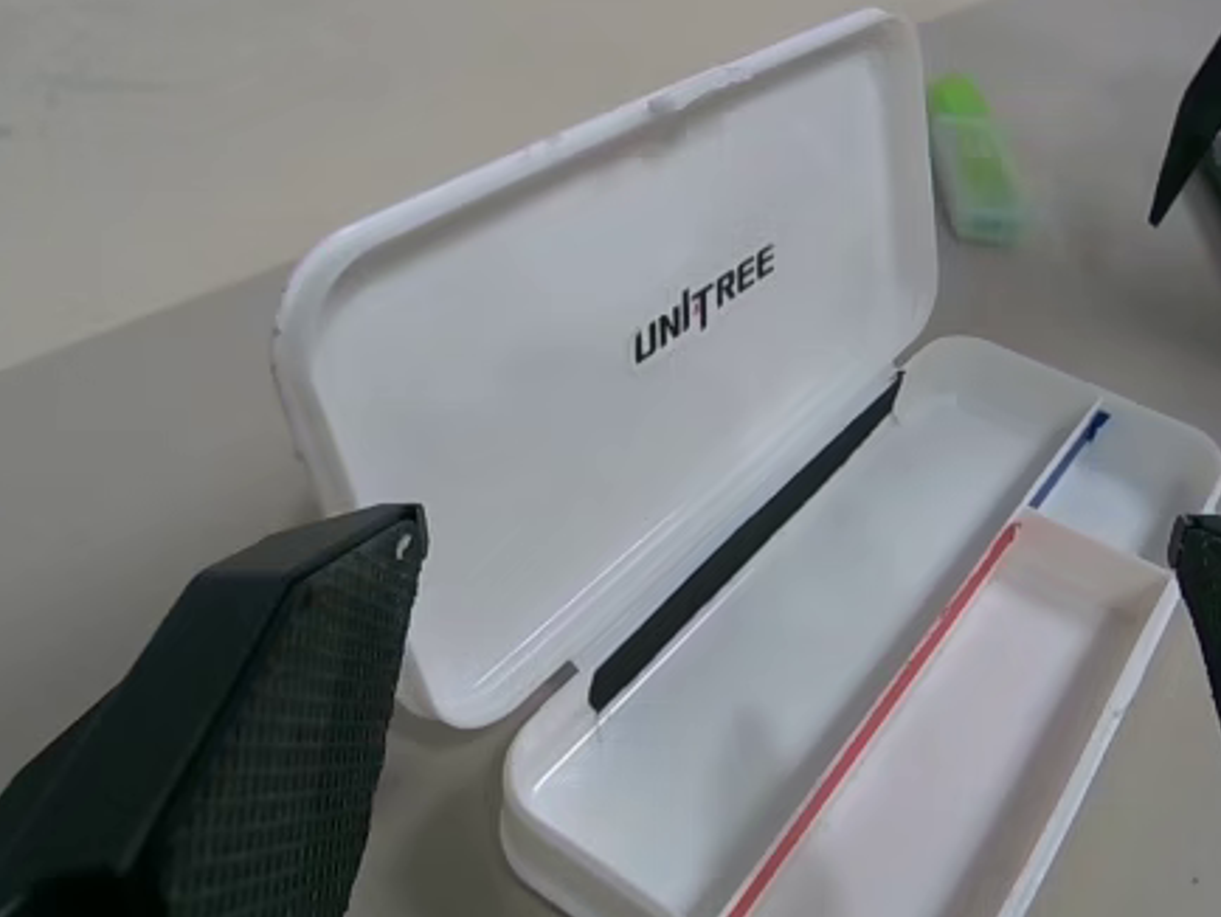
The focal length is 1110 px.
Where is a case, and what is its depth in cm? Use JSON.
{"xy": [828, 597], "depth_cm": 21.9}
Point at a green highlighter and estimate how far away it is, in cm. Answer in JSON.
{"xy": [972, 161], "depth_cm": 37.2}
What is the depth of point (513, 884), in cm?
16.5
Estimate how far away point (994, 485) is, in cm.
25.5
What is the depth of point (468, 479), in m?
0.147
